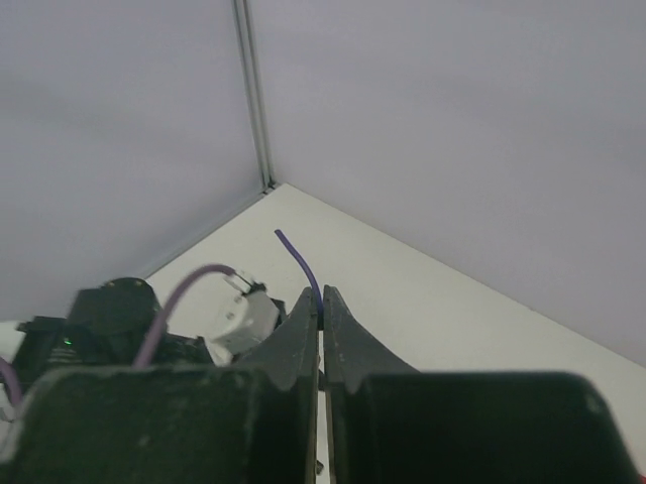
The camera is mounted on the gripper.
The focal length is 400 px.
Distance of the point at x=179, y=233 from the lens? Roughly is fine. 99 cm
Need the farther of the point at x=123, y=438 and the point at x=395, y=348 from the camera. The point at x=395, y=348
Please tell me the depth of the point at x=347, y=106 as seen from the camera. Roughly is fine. 80 cm
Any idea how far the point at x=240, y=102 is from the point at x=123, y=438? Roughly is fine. 100 cm
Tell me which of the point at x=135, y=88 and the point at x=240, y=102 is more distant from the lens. The point at x=240, y=102
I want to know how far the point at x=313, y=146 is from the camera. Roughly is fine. 95 cm
